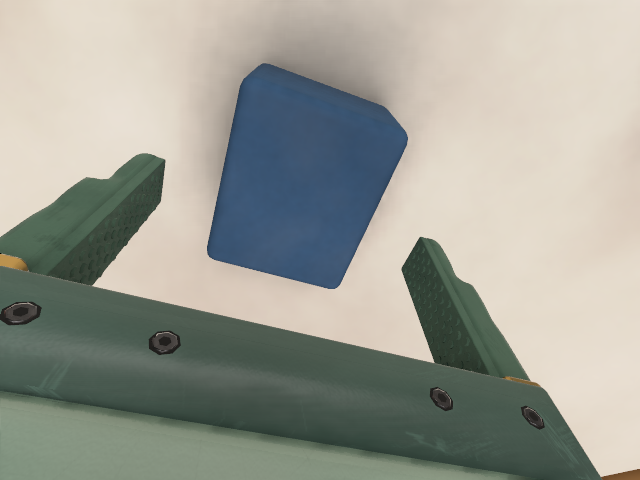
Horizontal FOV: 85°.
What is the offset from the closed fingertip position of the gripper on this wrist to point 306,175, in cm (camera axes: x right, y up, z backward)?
(0.4, 2.2, -1.5)

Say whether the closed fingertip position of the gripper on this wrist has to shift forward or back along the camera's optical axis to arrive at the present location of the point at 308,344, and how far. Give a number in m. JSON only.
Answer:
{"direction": "back", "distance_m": 0.087}

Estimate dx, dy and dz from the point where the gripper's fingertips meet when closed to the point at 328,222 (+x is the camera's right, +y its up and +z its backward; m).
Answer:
(0.015, 0.000, -0.029)

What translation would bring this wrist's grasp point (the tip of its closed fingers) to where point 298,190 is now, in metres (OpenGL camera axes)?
(0.000, 0.015, -0.019)

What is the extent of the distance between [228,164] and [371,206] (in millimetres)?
73

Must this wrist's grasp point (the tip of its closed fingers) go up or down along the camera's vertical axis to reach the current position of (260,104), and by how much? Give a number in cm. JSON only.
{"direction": "up", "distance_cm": 4.9}

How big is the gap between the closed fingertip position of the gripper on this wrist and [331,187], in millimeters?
30

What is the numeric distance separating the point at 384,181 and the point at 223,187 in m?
0.079

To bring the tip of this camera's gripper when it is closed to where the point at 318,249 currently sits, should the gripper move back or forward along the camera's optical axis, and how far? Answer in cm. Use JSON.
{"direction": "forward", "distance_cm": 3.8}

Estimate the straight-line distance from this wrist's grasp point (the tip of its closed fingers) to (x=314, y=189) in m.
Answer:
0.026

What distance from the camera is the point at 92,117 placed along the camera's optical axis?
0.683ft

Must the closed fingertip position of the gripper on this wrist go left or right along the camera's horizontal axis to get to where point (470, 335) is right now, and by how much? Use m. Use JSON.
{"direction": "right", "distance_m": 0.057}

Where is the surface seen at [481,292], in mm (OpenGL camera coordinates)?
(133, -43, -288)

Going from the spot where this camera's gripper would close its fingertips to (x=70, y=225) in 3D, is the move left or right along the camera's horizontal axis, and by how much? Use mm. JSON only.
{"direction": "left", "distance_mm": 52}

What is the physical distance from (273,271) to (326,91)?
0.100 metres

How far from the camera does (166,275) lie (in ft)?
0.894

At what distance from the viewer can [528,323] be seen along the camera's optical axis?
30.9 cm

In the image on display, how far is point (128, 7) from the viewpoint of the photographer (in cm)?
18.0

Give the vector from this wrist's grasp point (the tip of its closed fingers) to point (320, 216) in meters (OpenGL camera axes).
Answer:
(0.011, 0.003, -0.027)

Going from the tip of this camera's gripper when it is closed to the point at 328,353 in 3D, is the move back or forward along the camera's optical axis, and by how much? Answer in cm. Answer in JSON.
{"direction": "back", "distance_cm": 8.7}
